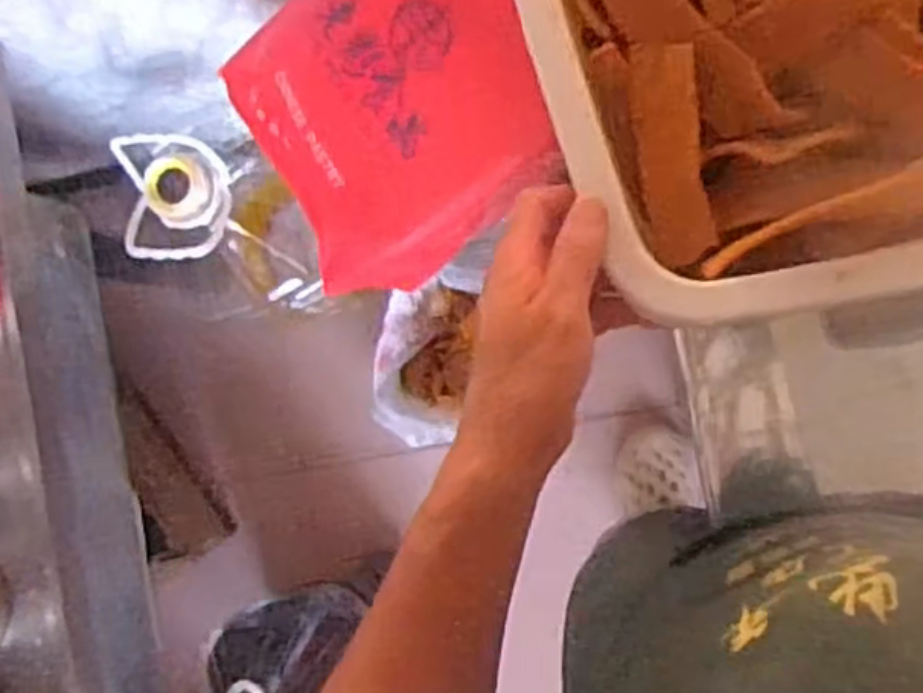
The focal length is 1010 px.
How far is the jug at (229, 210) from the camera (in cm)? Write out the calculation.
Edge pixels: (110, 144), (323, 296)
Actual size ≈ 33.5 cm
Size in pixels = √((323 - 110)² + (296 - 144)²) = 262 px
Depth = focal length × actual size / size in pixels = 1010 × 33.5 / 262 = 129.1 cm
